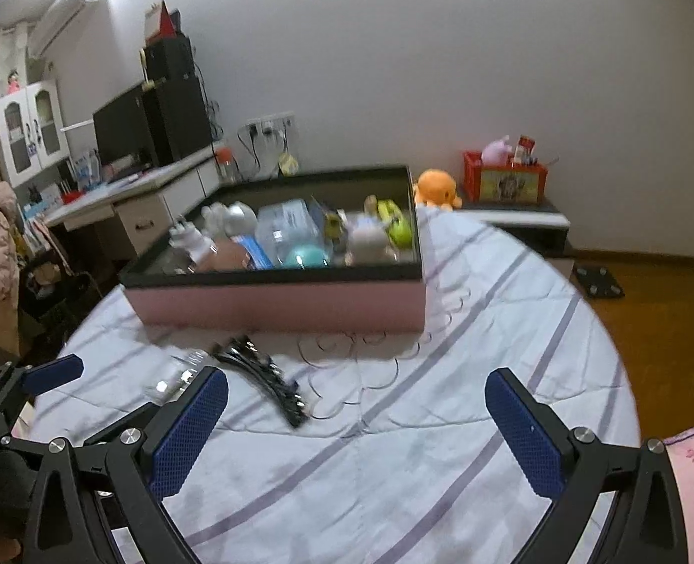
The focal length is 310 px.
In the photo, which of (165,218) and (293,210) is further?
(165,218)

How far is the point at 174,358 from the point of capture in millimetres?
219

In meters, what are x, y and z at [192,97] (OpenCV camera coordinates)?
(-0.675, -0.796, 1.034)

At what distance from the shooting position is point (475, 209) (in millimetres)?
1034

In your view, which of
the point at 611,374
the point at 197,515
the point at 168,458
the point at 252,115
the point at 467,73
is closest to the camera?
the point at 168,458

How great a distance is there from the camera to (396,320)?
210 mm

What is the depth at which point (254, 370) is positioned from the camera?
7.66 inches

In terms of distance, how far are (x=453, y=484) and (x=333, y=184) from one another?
14.01 inches

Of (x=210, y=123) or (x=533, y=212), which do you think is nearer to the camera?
(x=533, y=212)

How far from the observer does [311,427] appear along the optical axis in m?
0.16

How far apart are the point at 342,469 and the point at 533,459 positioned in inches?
4.12

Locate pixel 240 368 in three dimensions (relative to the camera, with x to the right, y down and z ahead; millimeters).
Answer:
(-77, 62, 206)

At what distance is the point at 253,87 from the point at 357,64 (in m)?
0.47

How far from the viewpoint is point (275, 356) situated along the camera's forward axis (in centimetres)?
21.3

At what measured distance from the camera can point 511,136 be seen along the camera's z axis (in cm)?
107.4

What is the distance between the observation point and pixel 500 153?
0.99 metres

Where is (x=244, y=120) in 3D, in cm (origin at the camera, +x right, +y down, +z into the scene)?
(-47.4, -74.0, 122.1)

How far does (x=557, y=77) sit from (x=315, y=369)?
1.45 metres

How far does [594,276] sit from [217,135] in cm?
198.1

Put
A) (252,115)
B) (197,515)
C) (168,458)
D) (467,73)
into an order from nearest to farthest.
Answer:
(168,458)
(197,515)
(467,73)
(252,115)

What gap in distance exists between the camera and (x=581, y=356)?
0.532ft

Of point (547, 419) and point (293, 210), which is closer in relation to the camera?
point (547, 419)

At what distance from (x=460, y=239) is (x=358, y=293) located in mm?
159
